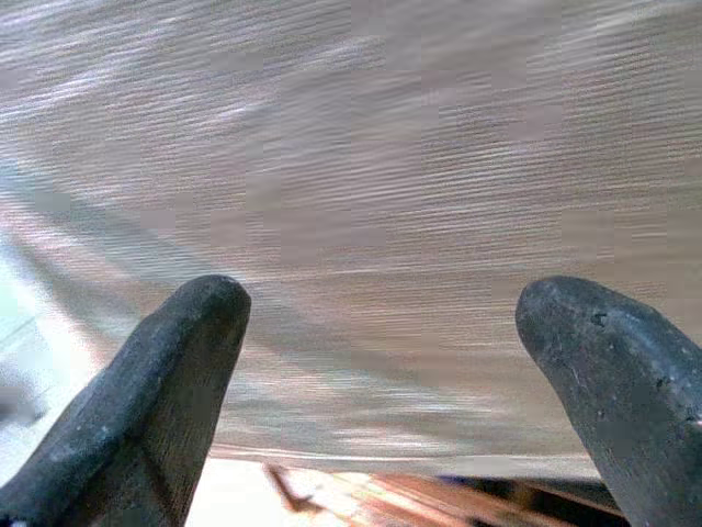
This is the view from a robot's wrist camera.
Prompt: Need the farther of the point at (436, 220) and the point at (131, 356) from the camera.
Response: The point at (436, 220)

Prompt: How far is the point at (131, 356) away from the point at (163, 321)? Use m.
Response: ~0.009 m

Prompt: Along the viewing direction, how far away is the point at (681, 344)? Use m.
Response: ~0.065 m

